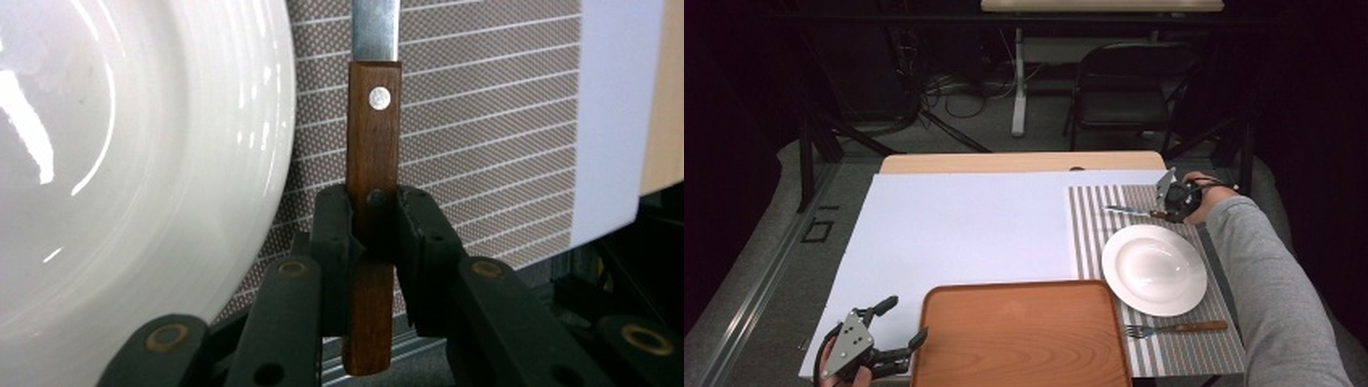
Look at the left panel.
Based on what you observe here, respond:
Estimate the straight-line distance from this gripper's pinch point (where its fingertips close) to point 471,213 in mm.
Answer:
86

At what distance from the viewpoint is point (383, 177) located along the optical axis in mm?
93

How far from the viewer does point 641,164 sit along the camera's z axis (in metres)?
0.209

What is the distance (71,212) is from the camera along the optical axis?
4.46 inches

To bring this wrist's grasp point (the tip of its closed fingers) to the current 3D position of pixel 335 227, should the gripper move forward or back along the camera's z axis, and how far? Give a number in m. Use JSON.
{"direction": "back", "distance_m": 0.033}

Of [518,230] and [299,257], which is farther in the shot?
[518,230]

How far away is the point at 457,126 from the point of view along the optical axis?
162mm

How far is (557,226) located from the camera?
0.199 m

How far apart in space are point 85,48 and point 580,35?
0.209 m

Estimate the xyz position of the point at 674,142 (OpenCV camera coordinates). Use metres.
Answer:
(0.227, -0.034, 0.238)

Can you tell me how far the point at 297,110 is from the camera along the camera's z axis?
0.453 ft

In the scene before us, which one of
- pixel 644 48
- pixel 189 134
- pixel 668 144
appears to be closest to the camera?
pixel 189 134

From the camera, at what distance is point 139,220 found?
11.2 centimetres

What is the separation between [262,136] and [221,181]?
0.062 feet

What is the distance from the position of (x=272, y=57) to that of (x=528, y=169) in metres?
0.145

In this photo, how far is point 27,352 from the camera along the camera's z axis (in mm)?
103

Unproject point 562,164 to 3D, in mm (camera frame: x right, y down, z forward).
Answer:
(119, -15, 188)

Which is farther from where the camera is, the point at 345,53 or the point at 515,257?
the point at 515,257

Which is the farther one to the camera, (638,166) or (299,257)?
(638,166)

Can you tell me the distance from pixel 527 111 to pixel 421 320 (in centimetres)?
13.8

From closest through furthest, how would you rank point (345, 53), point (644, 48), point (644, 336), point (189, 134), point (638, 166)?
point (644, 336)
point (189, 134)
point (345, 53)
point (644, 48)
point (638, 166)

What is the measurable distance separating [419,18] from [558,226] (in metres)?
0.141

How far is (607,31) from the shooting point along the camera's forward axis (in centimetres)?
17.6

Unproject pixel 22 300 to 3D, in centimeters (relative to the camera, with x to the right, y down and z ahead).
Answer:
(-9.9, 3.3, 10.8)

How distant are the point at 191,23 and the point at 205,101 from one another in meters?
0.022

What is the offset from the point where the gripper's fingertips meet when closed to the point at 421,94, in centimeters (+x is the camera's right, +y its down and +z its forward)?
(2.6, -5.0, 4.1)

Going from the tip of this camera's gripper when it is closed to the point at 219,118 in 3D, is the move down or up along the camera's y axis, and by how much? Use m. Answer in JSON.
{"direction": "up", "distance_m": 0.029}
